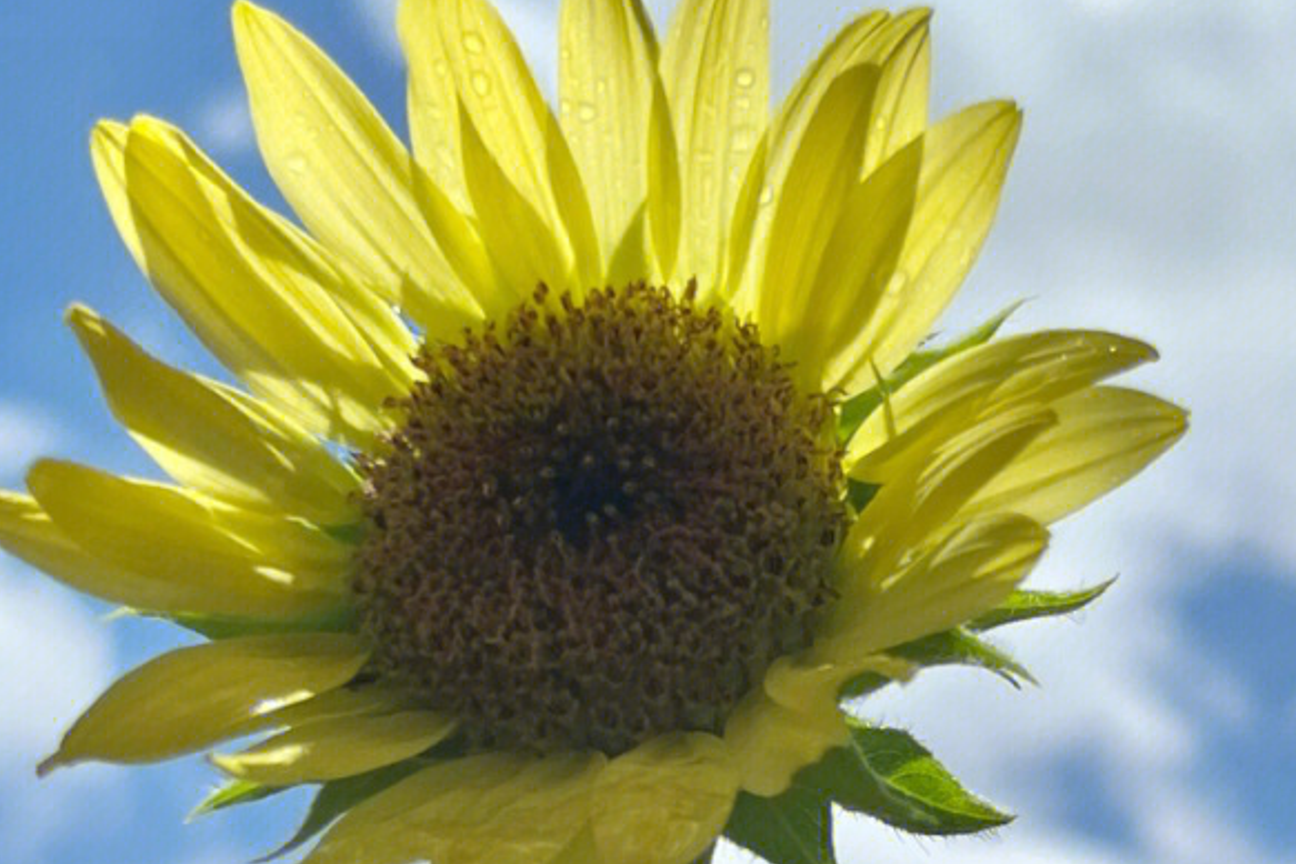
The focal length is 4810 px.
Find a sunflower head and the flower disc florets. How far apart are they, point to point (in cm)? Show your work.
Sunflower head: at (570, 438), depth ≈ 58.8 cm
Flower disc florets: at (599, 525), depth ≈ 58.9 cm
Gap in the image plane ≈ 1.1 cm
Depth gap = 58.9 - 58.8 = 0.1 cm
Straight-line distance = sqrt(gap in the image plane^2 + depth gap^2) = sqrt(1.1^2 + 0.1^2) = 1.1 cm
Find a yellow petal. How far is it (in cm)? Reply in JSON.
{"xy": [616, 89], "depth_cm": 60.8}
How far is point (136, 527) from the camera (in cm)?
57.3
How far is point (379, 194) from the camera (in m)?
0.609
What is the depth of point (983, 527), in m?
0.541
